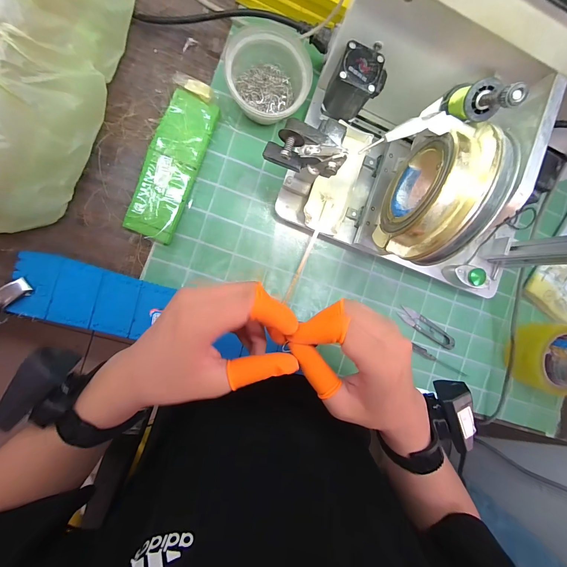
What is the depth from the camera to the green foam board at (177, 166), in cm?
33.6
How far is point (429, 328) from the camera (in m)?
0.411
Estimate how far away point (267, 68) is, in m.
0.310
